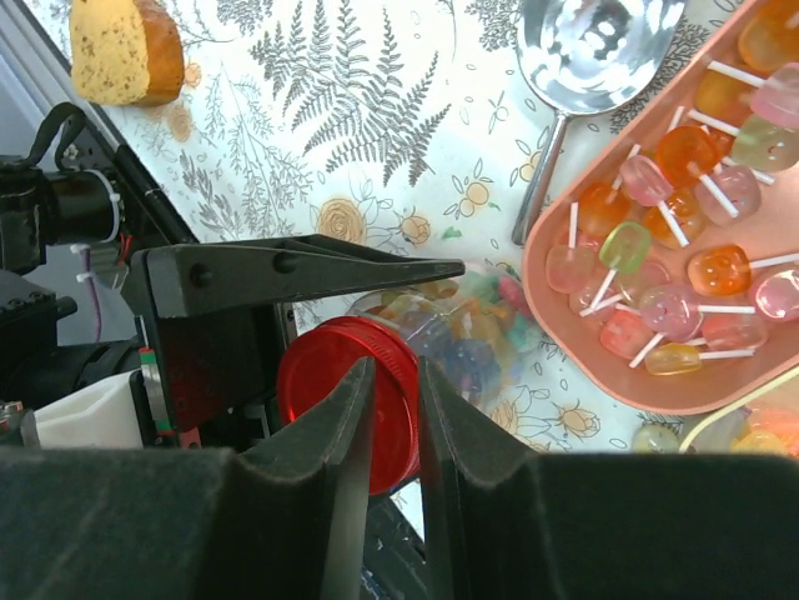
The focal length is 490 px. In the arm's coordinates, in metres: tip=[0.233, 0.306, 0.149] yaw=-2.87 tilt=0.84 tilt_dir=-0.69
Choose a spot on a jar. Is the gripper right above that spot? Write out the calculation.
Jar: at (467, 321)
Going straight down, the gripper lands at: (520, 302)
Gap right in the image: about -0.008 m
Gap up in the image: about -0.001 m
Image right, in the arm's axes = (cos(yaw), sin(yaw)) = (cos(-2.87), sin(-2.87)) = (-0.963, -0.268)
Image up, in the arm's axes = (-sin(yaw), cos(yaw)) = (0.268, -0.963)
Move = gap right * image right + gap up * image up = -0.008 * (-0.963, -0.268) + (-0.001) * (0.268, -0.963) = (0.007, 0.003) m
Target = tip + move = (0.233, 0.306) + (0.007, 0.003) = (0.240, 0.309) m
Length of the move = sqrt(0.007^2 + 0.003^2) = 0.008 m
Lined up (within 0.02 m)? 0.008 < 0.02, so yes
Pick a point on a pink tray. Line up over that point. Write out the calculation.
Pink tray: at (767, 234)
Going straight down, the gripper lands at: (520, 302)
Gap right in the image: about 0.095 m
Gap up in the image: about 0.036 m
Image right, in the arm's axes = (cos(yaw), sin(yaw)) = (cos(-2.87), sin(-2.87)) = (-0.963, -0.268)
Image up, in the arm's axes = (-sin(yaw), cos(yaw)) = (0.268, -0.963)
Move = gap right * image right + gap up * image up = 0.095 * (-0.963, -0.268) + 0.036 * (0.268, -0.963) = (-0.082, -0.060) m
Target = tip + move = (0.233, 0.306) + (-0.082, -0.060) = (0.151, 0.246) m
Length of the move = sqrt((-0.082)^2 + (-0.060)^2) = 0.102 m
Lined up already (within 0.02 m)? 0.102 >= 0.02, so no
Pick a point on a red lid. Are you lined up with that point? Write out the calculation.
Red lid: at (320, 356)
Going straight down, the gripper lands at: (520, 302)
Gap right in the image: about -0.036 m
Gap up in the image: about -0.005 m
Image right, in the arm's axes = (cos(yaw), sin(yaw)) = (cos(-2.87), sin(-2.87)) = (-0.963, -0.268)
Image up, in the arm's axes = (-sin(yaw), cos(yaw)) = (0.268, -0.963)
Move = gap right * image right + gap up * image up = -0.036 * (-0.963, -0.268) + (-0.005) * (0.268, -0.963) = (0.033, 0.014) m
Target = tip + move = (0.233, 0.306) + (0.033, 0.014) = (0.266, 0.320) m
Length of the move = sqrt(0.033^2 + 0.014^2) = 0.036 m
Lined up (within 0.02 m)? 0.036 >= 0.02, so no
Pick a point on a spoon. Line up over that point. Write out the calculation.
Spoon: at (589, 53)
Going straight down, the gripper lands at: (520, 302)
Gap right in the image: about 0.024 m
Gap up in the image: about 0.111 m
Image right, in the arm's axes = (cos(yaw), sin(yaw)) = (cos(-2.87), sin(-2.87)) = (-0.963, -0.268)
Image up, in the arm's axes = (-sin(yaw), cos(yaw)) = (0.268, -0.963)
Move = gap right * image right + gap up * image up = 0.024 * (-0.963, -0.268) + 0.111 * (0.268, -0.963) = (0.007, -0.113) m
Target = tip + move = (0.233, 0.306) + (0.007, -0.113) = (0.240, 0.193) m
Length of the move = sqrt(0.007^2 + (-0.113)^2) = 0.113 m
Lined up already (within 0.02 m)? 0.113 >= 0.02, so no
